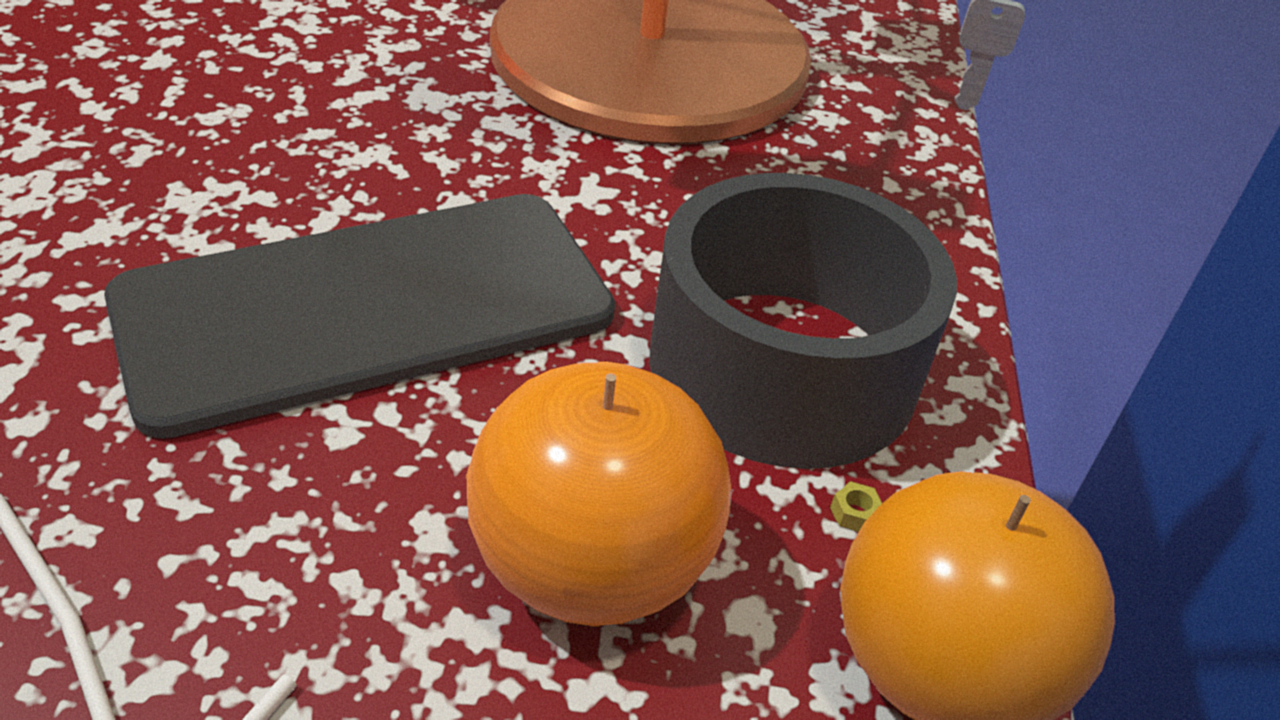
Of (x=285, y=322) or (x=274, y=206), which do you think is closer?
(x=285, y=322)

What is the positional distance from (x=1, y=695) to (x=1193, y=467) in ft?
2.954

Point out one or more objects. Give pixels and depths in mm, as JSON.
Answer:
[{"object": "key", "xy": [986, 43], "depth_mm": 384}, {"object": "phone", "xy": [347, 311], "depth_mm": 377}]

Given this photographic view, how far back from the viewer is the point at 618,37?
520 mm

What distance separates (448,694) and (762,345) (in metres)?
0.128

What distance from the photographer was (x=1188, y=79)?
2.489 meters

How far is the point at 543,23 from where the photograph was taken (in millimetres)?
523

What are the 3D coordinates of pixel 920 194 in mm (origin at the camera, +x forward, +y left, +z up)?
(474, -117, 69)

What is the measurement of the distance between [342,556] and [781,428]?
0.133 m

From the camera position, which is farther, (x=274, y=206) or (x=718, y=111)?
(x=718, y=111)

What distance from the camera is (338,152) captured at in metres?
0.457

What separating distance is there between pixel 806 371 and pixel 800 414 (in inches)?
0.70

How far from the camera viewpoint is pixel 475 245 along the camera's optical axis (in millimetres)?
408

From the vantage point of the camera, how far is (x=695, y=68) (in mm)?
505

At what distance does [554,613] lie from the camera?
0.284m

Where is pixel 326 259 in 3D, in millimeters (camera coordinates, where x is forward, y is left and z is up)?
(395, 109, 35)

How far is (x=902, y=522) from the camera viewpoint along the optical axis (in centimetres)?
27.5

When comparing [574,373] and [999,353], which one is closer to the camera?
[574,373]
